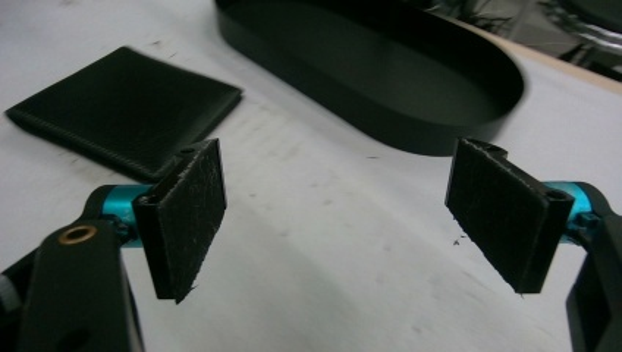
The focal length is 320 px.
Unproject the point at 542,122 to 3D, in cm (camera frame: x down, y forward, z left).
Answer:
(-4.3, 25.8, -18.8)

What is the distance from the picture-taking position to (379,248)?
0.174m

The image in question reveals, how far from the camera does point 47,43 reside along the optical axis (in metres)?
0.275

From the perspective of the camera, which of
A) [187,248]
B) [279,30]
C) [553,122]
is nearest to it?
[187,248]

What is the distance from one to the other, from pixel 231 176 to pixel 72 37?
0.223m

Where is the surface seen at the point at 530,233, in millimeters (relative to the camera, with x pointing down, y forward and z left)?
(14, 76, -52)

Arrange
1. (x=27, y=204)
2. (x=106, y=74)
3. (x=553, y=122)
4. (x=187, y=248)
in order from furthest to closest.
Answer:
(x=553, y=122) > (x=106, y=74) > (x=27, y=204) > (x=187, y=248)

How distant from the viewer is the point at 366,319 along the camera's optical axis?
150 millimetres

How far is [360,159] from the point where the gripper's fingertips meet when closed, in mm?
108

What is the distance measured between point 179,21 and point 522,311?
1.188 ft

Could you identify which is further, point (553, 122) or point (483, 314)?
point (553, 122)

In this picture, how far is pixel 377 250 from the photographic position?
0.174 metres

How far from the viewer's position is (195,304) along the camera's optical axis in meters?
0.148

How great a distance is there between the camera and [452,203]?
11.5cm

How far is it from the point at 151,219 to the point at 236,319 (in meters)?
0.095

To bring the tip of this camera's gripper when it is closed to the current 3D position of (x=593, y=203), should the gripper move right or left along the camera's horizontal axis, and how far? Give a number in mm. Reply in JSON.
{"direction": "right", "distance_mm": 63}

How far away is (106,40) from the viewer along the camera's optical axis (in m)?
0.285

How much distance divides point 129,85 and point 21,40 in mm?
140

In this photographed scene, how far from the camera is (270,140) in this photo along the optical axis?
220 millimetres

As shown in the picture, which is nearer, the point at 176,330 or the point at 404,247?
the point at 176,330

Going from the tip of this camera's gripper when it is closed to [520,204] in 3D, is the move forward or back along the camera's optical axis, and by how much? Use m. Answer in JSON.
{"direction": "back", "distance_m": 0.033}

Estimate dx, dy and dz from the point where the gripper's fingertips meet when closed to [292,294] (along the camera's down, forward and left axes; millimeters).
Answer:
(51, 43, 18)

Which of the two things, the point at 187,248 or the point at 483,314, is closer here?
the point at 187,248

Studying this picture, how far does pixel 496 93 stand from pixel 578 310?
9.58 inches

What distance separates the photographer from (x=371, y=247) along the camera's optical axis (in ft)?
0.572

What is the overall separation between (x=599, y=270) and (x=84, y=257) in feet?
0.337

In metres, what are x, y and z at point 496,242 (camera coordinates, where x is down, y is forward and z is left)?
(0.019, 0.088, -0.052)
